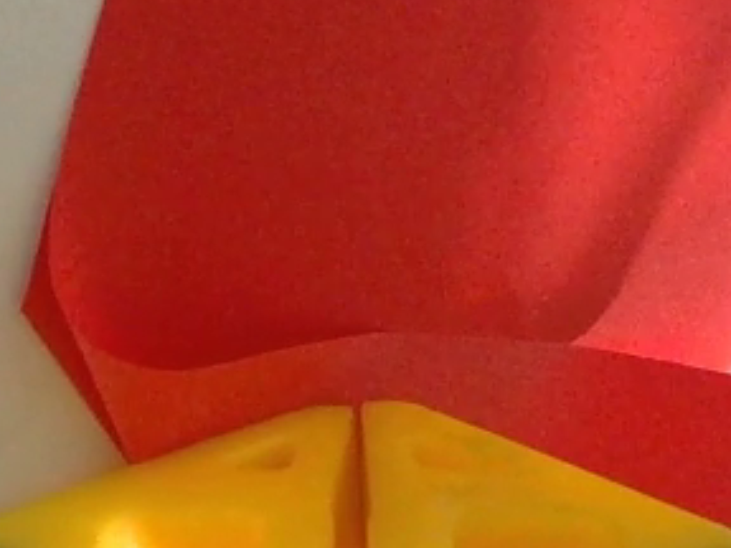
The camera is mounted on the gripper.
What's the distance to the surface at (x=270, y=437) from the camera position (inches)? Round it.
approx. 3 inches
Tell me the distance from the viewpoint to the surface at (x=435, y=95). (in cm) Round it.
approx. 8 centimetres
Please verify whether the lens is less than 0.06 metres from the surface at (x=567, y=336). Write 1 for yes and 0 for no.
0
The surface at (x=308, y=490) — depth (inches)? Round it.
approx. 3 inches
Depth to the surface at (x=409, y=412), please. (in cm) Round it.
approx. 9 centimetres
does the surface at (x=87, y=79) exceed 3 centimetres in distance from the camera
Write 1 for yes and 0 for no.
1
